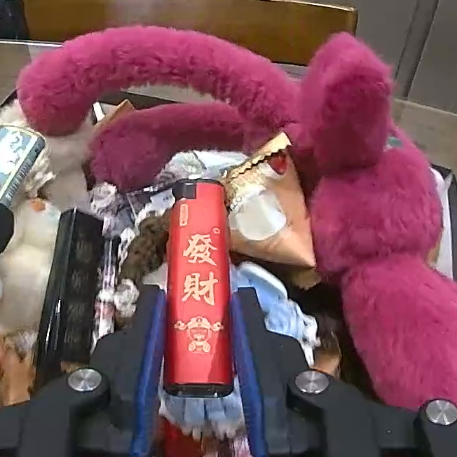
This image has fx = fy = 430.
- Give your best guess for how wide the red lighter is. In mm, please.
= 18
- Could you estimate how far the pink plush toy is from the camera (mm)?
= 120
